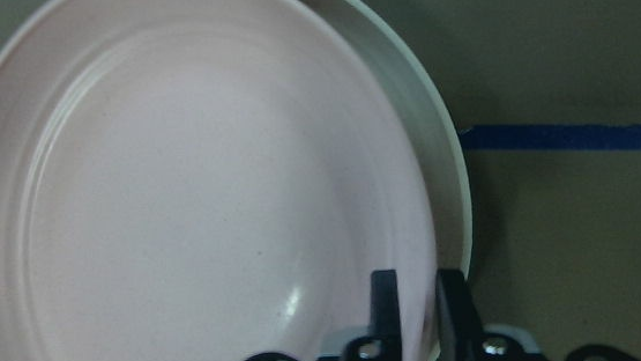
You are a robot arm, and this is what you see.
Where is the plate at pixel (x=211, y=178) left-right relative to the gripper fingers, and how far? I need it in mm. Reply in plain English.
Lining my fingers up with the plate at pixel (x=211, y=178) takes a sideways move of 76 mm to the left.
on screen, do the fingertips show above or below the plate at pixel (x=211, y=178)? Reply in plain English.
In the image, the fingertips are below the plate at pixel (x=211, y=178).
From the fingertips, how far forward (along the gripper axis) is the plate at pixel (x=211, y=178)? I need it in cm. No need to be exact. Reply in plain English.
Along the tool axis, the plate at pixel (x=211, y=178) sits beyond the tool tip by 5 cm.
